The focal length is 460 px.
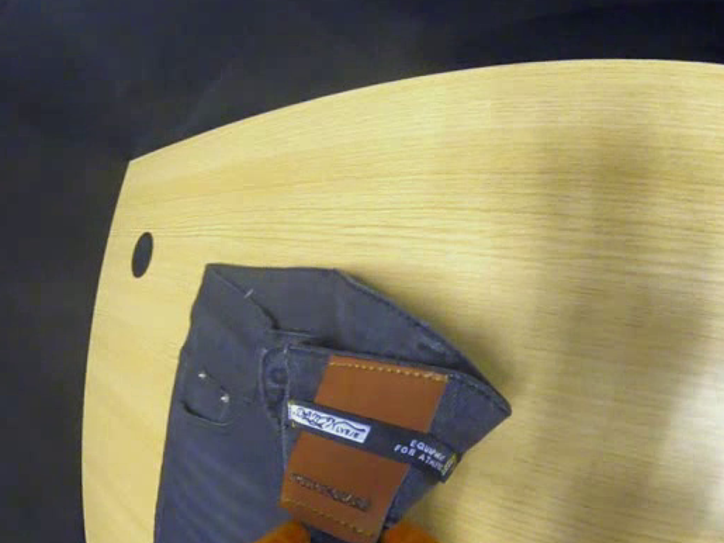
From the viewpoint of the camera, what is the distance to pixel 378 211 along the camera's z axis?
0.272 metres

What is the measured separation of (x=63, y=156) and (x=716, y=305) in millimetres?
673

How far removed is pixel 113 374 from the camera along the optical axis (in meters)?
0.477

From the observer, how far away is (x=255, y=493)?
26.2 centimetres

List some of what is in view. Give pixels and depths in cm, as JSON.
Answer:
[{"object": "waistband", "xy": [369, 443], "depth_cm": 12.4}]

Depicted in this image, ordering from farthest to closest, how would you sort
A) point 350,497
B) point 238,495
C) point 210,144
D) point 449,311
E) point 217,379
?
point 210,144, point 217,379, point 238,495, point 449,311, point 350,497

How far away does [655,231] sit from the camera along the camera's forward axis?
0.166 meters

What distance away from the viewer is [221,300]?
0.334 meters

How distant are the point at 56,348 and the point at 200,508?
372mm

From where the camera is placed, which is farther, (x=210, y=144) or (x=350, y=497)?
(x=210, y=144)

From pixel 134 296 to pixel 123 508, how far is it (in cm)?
29.4

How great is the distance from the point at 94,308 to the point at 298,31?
56.0 cm

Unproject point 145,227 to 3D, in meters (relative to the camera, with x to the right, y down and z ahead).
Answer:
(-0.255, -0.066, 0.495)

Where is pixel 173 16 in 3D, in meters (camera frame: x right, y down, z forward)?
(-0.254, -0.425, 0.511)

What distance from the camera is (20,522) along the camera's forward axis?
1.409 feet

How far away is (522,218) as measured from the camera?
209 millimetres

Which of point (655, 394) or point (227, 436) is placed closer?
point (655, 394)

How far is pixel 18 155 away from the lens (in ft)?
1.445
